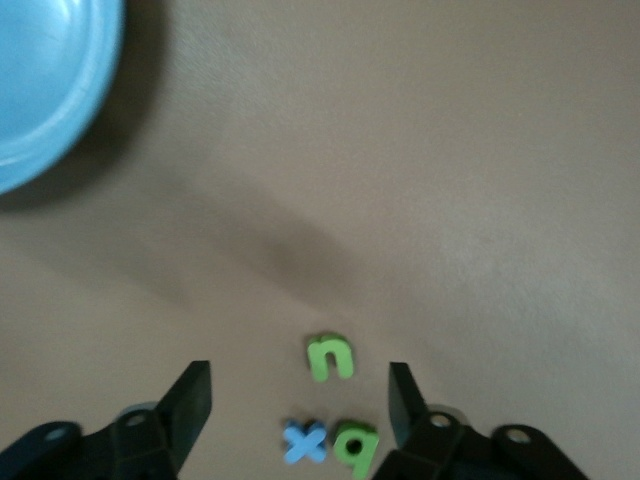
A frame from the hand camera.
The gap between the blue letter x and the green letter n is 29 millimetres.
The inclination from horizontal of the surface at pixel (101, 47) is 40°.
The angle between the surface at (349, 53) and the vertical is 90°.
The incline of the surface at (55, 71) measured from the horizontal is 8°.
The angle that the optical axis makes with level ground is 79°.
